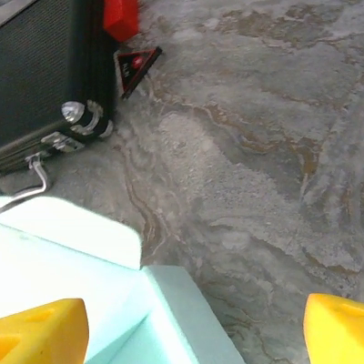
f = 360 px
The arm's lateral step to align the jaws with the paper box at <37, 270> is 9.9cm to the left.
Along the tool axis, the paper box at <37, 270> sits beyond the tool tip by 11.0cm.
